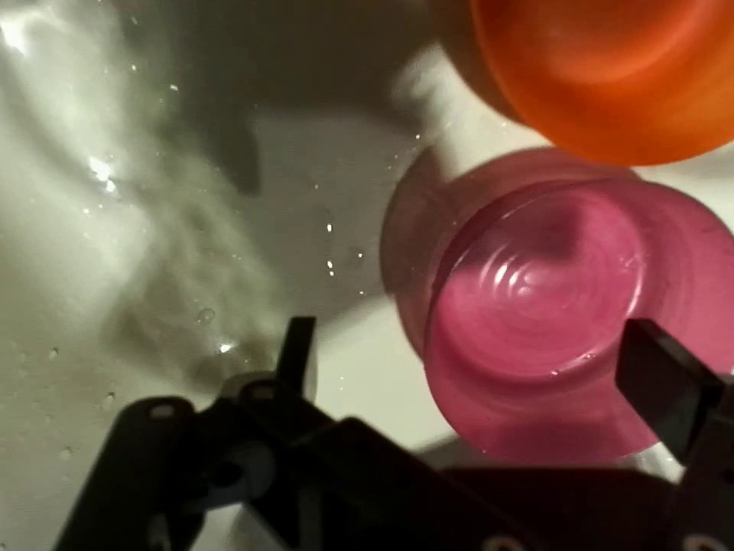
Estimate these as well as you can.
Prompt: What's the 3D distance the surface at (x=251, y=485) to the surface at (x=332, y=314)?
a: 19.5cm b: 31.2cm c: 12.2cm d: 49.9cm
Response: c

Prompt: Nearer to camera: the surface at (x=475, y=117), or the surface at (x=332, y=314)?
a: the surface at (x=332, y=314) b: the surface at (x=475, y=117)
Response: b

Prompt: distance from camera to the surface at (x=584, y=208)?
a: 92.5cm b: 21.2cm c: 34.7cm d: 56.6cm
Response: b

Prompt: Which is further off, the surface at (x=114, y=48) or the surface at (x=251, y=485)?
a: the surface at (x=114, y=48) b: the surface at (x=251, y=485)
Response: a

